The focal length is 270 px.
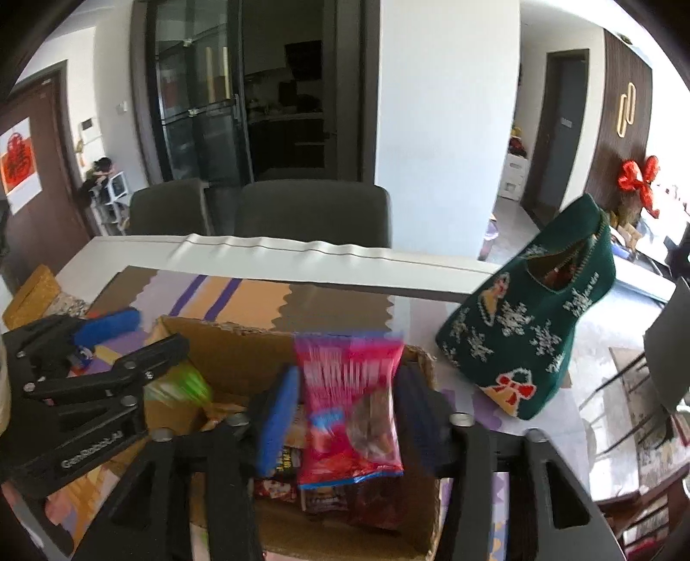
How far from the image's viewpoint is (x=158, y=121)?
1.104 meters

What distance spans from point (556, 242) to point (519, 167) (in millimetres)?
3266

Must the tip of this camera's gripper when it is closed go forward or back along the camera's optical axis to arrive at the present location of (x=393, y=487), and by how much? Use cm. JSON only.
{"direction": "forward", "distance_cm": 6.5}

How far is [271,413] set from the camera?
0.251 ft

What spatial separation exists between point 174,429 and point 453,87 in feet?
4.279

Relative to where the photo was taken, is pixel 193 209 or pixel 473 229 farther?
pixel 473 229

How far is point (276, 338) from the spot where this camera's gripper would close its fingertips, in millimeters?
82

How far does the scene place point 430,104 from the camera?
0.861m

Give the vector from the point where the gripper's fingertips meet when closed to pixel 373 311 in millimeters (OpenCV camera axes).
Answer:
(37, -15, 287)

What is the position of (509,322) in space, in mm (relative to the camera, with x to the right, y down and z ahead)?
(152, 24, 219)

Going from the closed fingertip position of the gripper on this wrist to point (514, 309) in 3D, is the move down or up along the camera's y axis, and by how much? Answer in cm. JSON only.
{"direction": "up", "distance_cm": 2.6}

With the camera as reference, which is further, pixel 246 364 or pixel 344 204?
pixel 344 204

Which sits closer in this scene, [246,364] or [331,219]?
[246,364]

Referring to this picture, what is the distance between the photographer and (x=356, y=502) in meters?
0.191

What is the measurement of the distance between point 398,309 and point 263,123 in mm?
3284

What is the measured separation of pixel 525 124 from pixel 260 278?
3.632 meters

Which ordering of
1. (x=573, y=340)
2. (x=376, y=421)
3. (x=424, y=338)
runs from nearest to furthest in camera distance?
(x=376, y=421), (x=573, y=340), (x=424, y=338)

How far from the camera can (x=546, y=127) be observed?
6.349ft

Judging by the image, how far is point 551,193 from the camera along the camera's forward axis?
2.107 meters

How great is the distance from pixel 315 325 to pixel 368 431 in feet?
0.970

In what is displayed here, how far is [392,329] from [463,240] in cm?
110.4

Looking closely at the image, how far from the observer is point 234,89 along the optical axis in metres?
0.977

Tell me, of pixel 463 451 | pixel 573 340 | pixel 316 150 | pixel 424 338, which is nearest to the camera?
pixel 463 451

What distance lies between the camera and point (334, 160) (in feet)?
4.463

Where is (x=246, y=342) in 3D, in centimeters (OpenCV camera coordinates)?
(-8.1, 3.6, 19.9)

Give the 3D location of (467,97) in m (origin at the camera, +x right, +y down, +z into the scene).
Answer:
(0.494, -0.834, 0.796)

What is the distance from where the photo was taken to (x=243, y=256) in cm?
52.5
